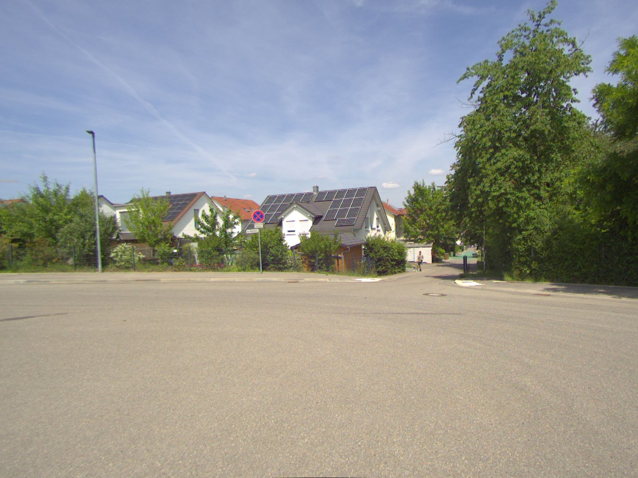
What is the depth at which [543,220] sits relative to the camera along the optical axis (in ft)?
56.2

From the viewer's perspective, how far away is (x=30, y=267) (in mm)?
17541

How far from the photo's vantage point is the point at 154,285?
13.9 m

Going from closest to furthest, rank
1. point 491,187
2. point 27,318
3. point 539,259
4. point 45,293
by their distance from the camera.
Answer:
point 27,318
point 45,293
point 539,259
point 491,187

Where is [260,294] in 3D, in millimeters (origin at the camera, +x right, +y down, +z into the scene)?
(-1754, 1608, 11909)

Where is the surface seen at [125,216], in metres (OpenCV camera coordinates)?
(-10.53, -1.16, 21.54)

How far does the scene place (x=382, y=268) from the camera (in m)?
26.8

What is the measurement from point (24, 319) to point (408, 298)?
8.94 metres

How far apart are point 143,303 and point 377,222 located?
34.7 m

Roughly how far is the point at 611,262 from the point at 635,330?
836cm

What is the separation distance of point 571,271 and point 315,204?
86.2 ft

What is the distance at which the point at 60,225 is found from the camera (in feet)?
70.1

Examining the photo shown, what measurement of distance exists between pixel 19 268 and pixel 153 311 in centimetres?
1277

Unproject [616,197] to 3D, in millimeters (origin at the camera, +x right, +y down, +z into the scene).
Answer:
(10175, -1361, 13324)

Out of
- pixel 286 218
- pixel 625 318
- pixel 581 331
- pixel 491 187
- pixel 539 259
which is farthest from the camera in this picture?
pixel 286 218

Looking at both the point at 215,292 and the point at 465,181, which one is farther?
the point at 465,181

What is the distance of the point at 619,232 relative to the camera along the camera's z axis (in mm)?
13798

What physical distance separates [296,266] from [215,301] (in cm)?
965

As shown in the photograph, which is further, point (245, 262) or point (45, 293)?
point (245, 262)

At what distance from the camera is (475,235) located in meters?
35.9

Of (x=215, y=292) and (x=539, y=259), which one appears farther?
(x=539, y=259)

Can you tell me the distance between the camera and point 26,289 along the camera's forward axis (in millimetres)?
12091

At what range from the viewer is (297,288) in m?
13.3
